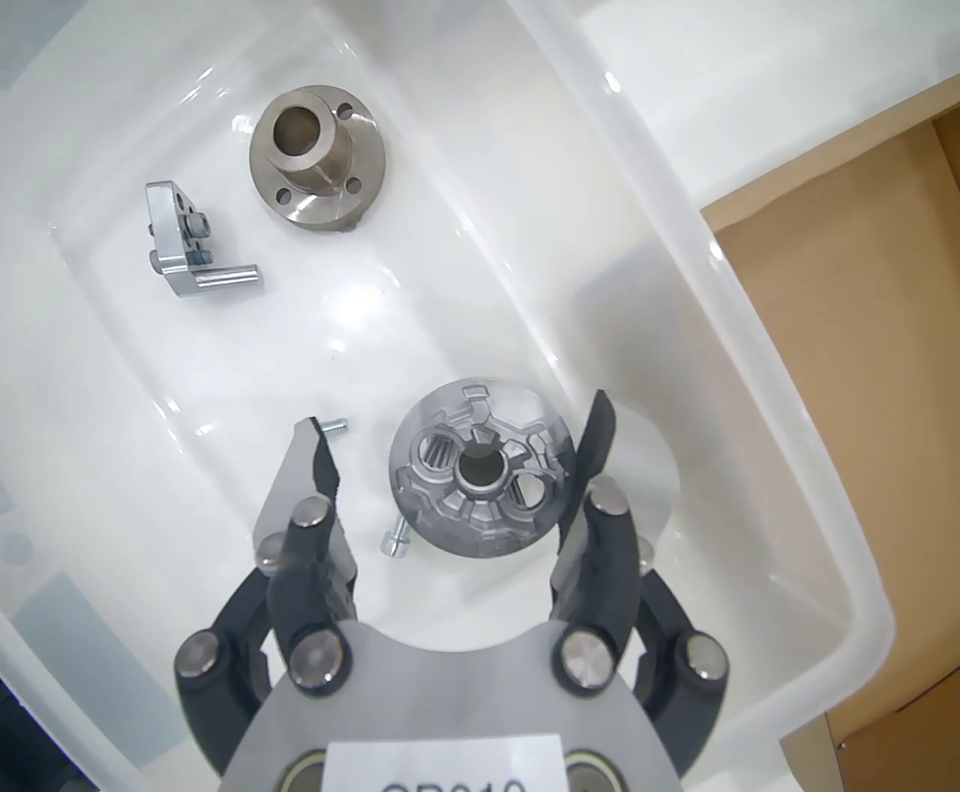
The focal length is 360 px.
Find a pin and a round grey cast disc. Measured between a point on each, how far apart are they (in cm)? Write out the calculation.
Pin: pixel (230, 277), depth ≈ 15.1 cm
Round grey cast disc: pixel (480, 480), depth ≈ 10.6 cm
Difference in the image plane ≈ 13.0 cm
Depth difference = 15.1 - 10.6 = 4.5 cm
Total distance = sqrt(difference in the image plane^2 + depth difference^2) = sqrt(13.0^2 + 4.5^2) = 13.8 cm
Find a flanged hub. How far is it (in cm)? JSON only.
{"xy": [319, 165], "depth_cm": 13.7}
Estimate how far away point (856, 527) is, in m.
0.166
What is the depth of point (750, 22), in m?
0.146
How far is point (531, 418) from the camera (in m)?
0.110
